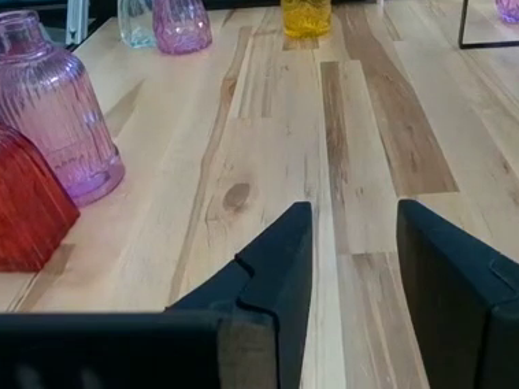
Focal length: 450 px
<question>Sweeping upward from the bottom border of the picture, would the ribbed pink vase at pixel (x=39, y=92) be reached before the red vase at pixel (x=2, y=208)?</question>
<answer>No.</answer>
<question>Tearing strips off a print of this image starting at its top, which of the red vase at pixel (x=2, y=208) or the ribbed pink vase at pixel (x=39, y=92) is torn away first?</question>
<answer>The ribbed pink vase.</answer>
